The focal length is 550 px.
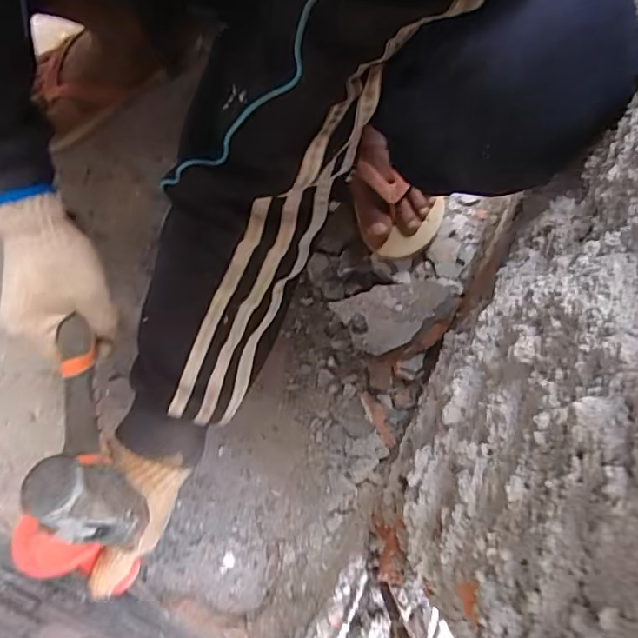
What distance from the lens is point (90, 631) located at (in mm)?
437

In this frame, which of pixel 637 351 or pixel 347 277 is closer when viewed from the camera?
pixel 637 351

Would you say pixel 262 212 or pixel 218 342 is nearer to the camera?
pixel 262 212

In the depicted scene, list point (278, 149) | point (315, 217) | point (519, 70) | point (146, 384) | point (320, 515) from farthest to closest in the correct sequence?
point (320, 515), point (146, 384), point (315, 217), point (278, 149), point (519, 70)

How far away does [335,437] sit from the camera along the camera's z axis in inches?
21.88

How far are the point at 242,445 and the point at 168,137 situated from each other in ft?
1.147

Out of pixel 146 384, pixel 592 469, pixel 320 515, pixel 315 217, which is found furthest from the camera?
pixel 320 515

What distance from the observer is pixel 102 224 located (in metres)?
0.619

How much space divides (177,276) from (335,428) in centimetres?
24.3

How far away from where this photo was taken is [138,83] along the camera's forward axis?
61.4cm

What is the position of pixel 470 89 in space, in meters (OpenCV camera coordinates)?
(0.063, -0.095, 0.229)

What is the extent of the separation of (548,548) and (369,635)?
1.254ft

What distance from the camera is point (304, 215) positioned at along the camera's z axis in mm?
372

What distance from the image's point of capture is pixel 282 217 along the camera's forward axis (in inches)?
14.46

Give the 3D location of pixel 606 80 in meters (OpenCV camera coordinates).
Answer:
(0.125, -0.104, 0.241)

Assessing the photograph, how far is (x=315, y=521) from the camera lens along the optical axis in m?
0.545

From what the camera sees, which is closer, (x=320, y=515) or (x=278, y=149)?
(x=278, y=149)

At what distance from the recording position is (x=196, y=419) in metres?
0.409

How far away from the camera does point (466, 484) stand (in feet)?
0.760

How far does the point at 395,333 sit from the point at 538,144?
0.314 meters

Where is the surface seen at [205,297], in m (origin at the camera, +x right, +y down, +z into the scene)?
(-0.080, -0.015, 0.393)

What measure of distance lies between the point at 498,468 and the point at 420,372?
35.1 centimetres
